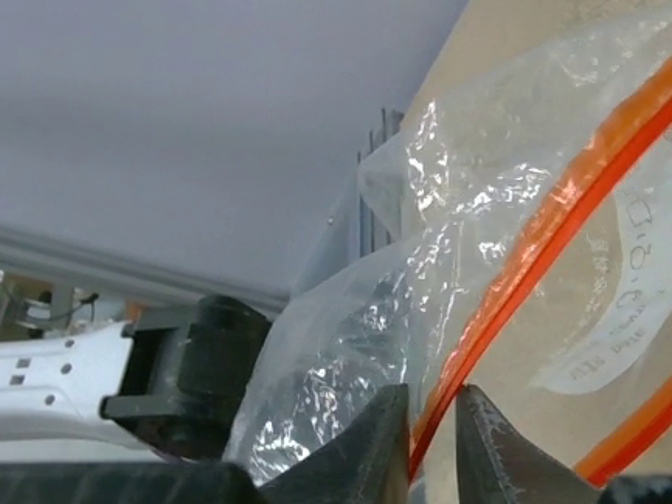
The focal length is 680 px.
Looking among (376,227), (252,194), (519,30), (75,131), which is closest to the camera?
(519,30)

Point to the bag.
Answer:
(467, 191)

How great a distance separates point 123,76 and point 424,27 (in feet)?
0.871

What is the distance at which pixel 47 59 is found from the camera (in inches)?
23.84

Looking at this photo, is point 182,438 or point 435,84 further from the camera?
point 435,84

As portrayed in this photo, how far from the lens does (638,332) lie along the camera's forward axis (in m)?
0.227

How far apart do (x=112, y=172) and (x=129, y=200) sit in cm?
3.6

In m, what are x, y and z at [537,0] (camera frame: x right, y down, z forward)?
(0.122, -0.152, 0.389)

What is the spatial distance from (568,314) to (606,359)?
33 mm

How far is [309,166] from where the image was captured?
677 millimetres

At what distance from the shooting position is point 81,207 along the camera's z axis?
0.724 m

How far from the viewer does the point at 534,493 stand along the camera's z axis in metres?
0.078

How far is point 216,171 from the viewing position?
0.686 meters

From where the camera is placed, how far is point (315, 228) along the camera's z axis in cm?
73.5

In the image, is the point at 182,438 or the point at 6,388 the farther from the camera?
the point at 6,388

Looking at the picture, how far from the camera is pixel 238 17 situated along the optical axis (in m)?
0.566

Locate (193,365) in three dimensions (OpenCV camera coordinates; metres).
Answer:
(-0.075, 0.061, 0.383)

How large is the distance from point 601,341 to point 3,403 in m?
0.334
